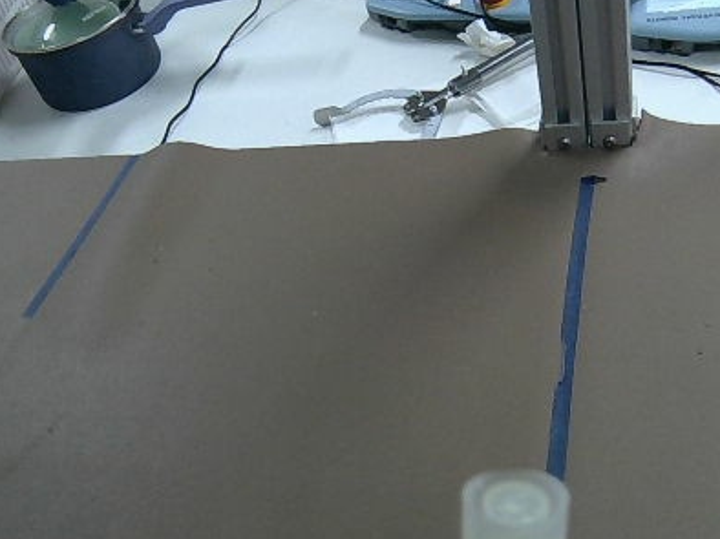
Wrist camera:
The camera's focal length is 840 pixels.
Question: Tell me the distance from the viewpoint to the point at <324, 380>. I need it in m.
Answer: The depth is 0.52 metres.

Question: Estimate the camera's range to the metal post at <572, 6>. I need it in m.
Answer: Depth: 0.53 metres.

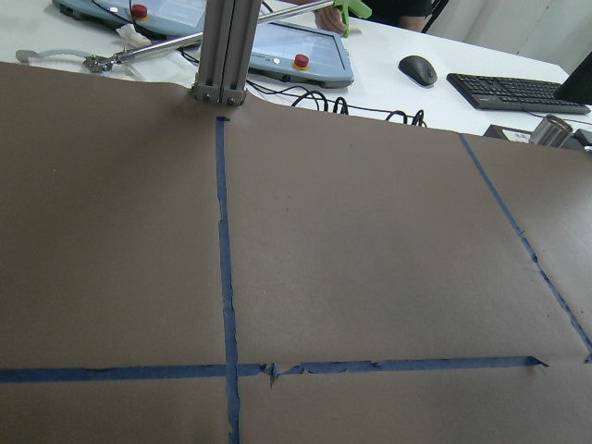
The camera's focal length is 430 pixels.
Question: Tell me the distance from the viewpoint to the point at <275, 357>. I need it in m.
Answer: The depth is 0.37 metres.

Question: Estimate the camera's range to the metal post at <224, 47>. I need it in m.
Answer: Depth: 0.53 metres.

